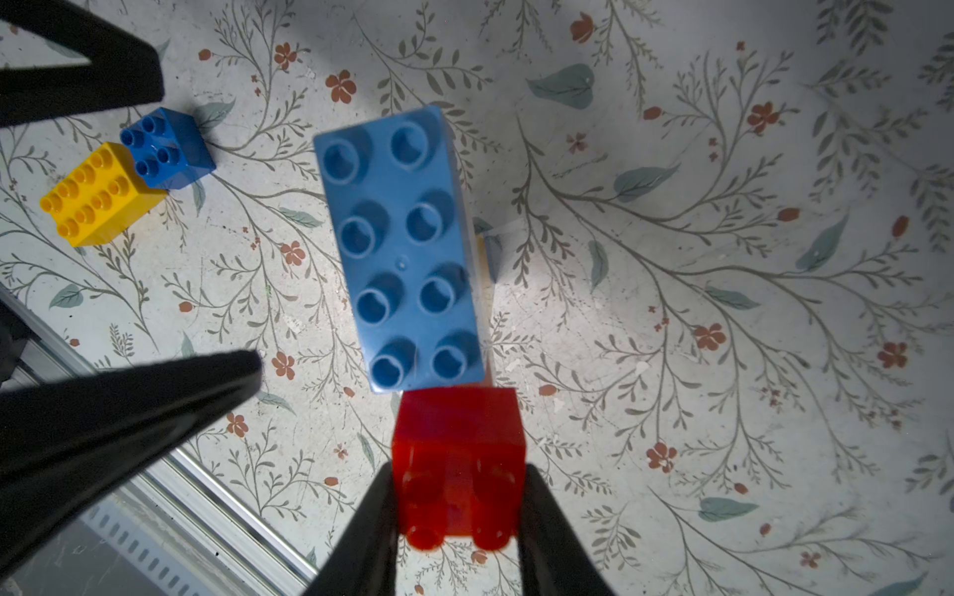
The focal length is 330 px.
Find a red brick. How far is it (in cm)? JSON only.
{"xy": [456, 449], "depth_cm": 7.6}
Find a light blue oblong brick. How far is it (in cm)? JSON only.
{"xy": [402, 248], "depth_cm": 8.0}
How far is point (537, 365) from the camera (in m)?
0.20
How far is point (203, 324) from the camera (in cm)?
23.1
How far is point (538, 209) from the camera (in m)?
0.19
